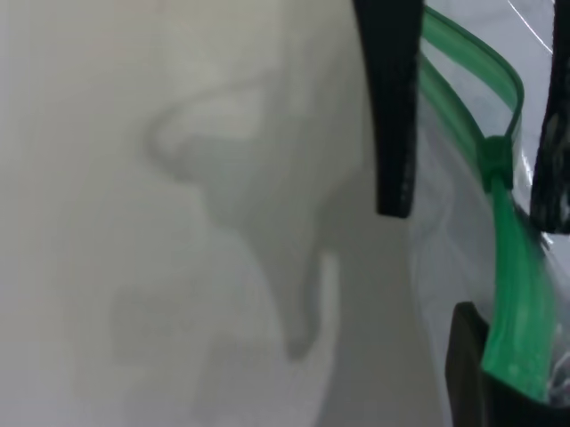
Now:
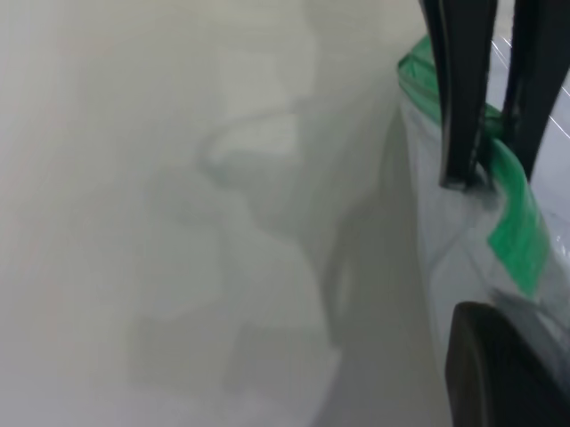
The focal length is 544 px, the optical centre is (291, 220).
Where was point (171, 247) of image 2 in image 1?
[101, 251]
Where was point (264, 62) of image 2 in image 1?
[196, 25]
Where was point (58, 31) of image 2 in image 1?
out of view
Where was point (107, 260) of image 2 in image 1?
[28, 271]
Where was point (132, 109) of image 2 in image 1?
[47, 91]
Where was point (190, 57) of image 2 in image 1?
[110, 24]
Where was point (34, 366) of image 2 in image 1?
out of view
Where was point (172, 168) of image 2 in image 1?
[97, 158]
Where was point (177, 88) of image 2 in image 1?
[98, 62]
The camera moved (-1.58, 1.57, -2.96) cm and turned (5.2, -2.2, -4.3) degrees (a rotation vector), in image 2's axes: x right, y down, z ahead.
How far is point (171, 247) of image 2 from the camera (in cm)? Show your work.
Same point in image 1: (101, 251)
Lens distortion: small
Without the rotation = (101, 251) rotated by (-5.2, 2.2, 4.3) degrees = (119, 287)
Parallax in x = 119 - 171 = -52 px
Pixels from centre = 119 - 291 = -172 px
Depth = (focal length * move right - pixels from centre * move ahead) / parallax = (544 * (-1.58) - (-172) * (-2.96)) / (-52) = (-859.52 - 509.12) / (-52) = -1368.64 / (-52) = 26.3 cm
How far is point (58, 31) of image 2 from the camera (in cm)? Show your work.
Same point in image 1: out of view, so can't triangulate
Depth ≈ 34.1 cm
